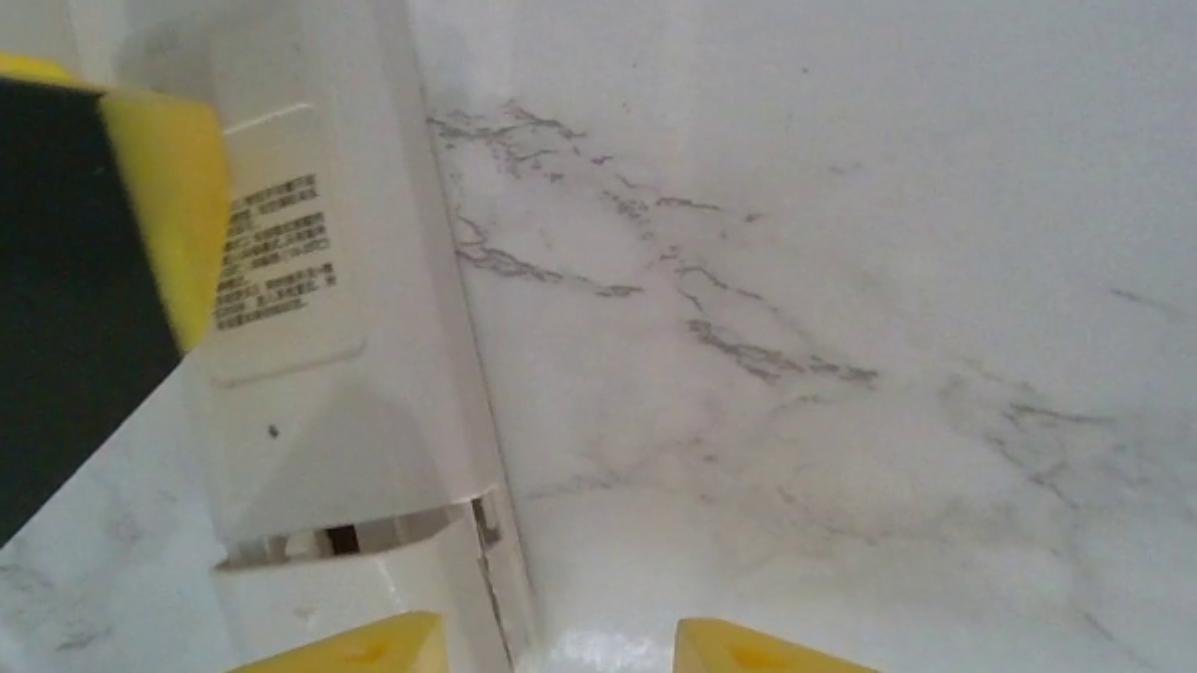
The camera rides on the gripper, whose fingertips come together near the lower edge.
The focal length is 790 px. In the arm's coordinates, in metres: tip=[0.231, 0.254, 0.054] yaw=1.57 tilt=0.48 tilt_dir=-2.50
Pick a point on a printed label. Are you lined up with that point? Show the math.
Printed label: at (279, 255)
Where the gripper would land: (637, 551)
Gap right in the image ≈ -0.056 m
Gap up in the image ≈ 0.050 m
Image right, in the arm's axes = (cos(yaw), sin(yaw)) = (cos(1.57), sin(1.57)) = (0.001, 1.000)
Image up, in the arm's axes = (-sin(yaw), cos(yaw)) = (-1.000, 0.001)
Move = gap right × image right + gap up × image up = -0.056 × (0.001, 1.000) + 0.050 × (-1.000, 0.001) = (-0.050, -0.056) m
Goal = tip + move = (0.231, 0.254) + (-0.050, -0.056) = (0.181, 0.198) m
Length of the move = √((-0.050)² + (-0.056)²) = 0.075 m
Lined up (within 0.02 m)? 0.075 ≥ 0.02, so no
